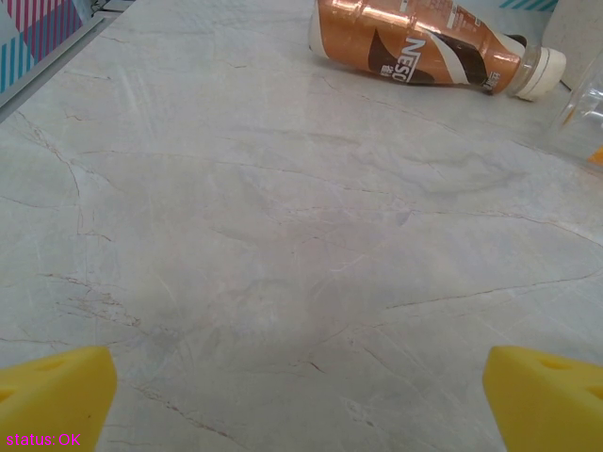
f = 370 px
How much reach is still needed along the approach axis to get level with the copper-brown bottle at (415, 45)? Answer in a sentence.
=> Only counting the approach direction, the copper-brown bottle at (415, 45) is forward of the fingertip plane by 18.2 centimeters.
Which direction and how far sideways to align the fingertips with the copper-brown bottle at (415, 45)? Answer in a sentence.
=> The side offset from the fingertips to the copper-brown bottle at (415, 45) works out to 7.2 centimeters right.
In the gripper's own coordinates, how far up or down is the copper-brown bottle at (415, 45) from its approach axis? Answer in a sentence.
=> The tool-frame vertical offset from the gripper line to the copper-brown bottle at (415, 45) comes out to 7.4 centimeters up.
